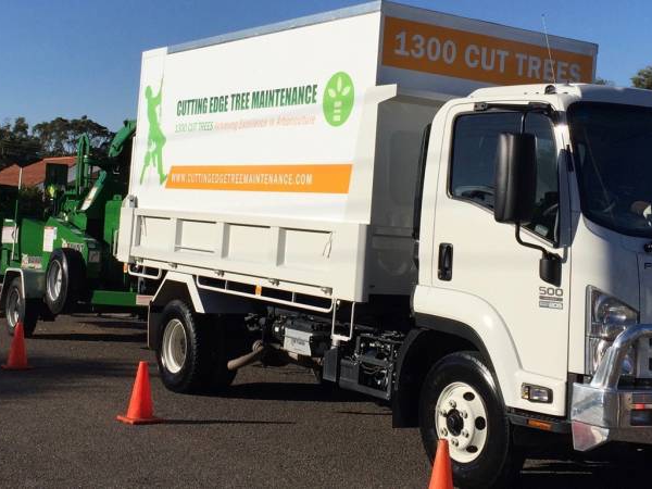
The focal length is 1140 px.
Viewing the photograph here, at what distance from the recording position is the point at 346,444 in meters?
8.16

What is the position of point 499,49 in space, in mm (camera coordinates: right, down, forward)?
(1245, -1403, 8242)

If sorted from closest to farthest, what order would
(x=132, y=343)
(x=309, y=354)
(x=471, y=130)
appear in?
1. (x=471, y=130)
2. (x=309, y=354)
3. (x=132, y=343)

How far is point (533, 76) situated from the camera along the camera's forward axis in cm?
841

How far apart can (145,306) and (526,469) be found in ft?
17.9

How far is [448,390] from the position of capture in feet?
22.8

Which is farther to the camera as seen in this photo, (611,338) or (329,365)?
(329,365)

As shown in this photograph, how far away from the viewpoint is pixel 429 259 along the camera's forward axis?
715cm

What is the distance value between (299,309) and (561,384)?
118 inches

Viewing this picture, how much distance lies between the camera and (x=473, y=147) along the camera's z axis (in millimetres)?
6924

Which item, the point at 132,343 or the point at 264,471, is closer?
the point at 264,471

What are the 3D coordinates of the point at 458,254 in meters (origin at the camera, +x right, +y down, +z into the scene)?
(0.79, 0.06, 6.90)

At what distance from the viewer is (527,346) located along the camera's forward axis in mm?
6318

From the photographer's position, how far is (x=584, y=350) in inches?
235

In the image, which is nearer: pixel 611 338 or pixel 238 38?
pixel 611 338

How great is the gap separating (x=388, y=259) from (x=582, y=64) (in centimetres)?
232

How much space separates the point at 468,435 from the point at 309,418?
2.57m

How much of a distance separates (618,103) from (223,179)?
383 centimetres

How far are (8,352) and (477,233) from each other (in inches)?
280

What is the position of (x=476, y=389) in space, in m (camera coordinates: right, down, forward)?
(0.88, 0.85, 6.68)

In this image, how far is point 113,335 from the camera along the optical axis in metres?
14.2

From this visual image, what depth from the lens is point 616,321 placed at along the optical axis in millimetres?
5952

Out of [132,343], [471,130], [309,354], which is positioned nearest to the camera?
[471,130]
